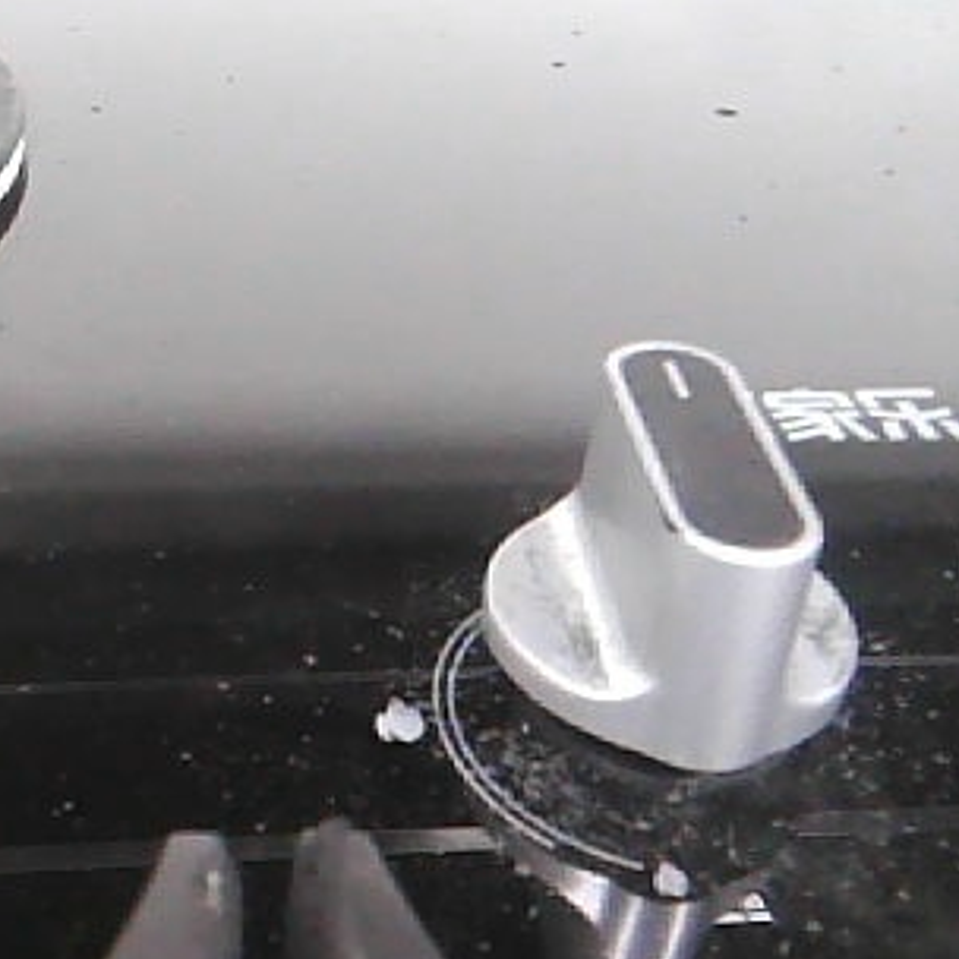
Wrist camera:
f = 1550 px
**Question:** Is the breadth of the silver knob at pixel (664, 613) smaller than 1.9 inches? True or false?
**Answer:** true

